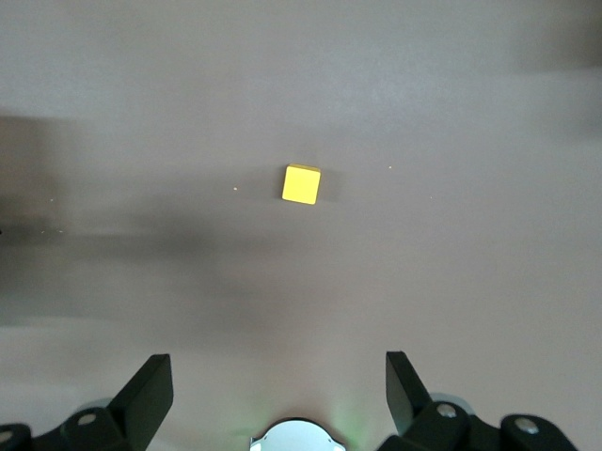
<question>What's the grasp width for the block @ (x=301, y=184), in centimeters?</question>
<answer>5.2</answer>
